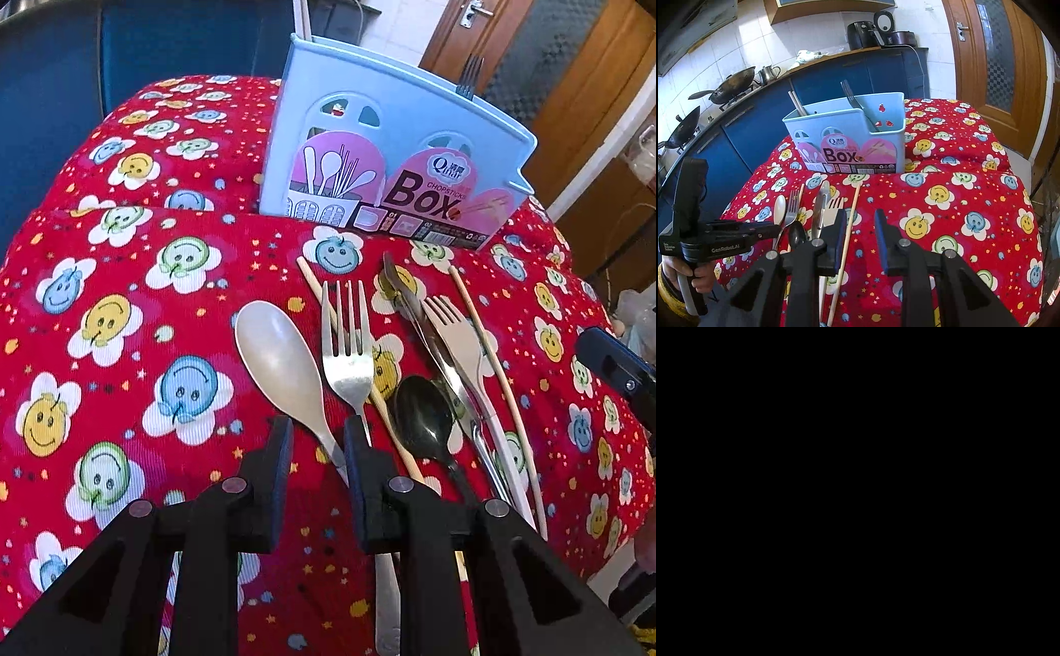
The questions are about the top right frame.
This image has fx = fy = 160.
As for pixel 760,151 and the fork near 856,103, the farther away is pixel 760,151.
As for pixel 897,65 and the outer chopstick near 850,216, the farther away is pixel 897,65.
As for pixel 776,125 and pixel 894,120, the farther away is pixel 776,125.
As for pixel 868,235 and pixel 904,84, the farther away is pixel 904,84.
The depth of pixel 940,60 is 95.5 cm.
